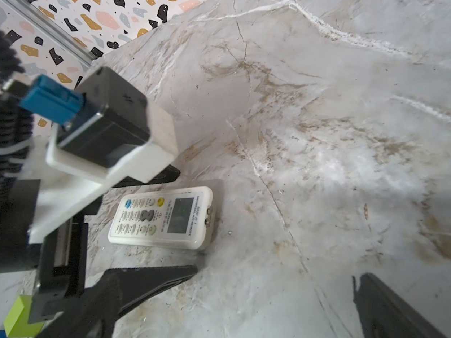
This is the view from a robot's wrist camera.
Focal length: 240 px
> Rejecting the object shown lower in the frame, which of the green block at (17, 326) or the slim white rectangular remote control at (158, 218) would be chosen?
the slim white rectangular remote control
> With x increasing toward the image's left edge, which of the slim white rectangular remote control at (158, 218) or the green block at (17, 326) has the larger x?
the green block
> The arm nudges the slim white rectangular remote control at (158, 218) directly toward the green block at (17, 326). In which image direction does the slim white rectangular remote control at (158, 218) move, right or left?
left
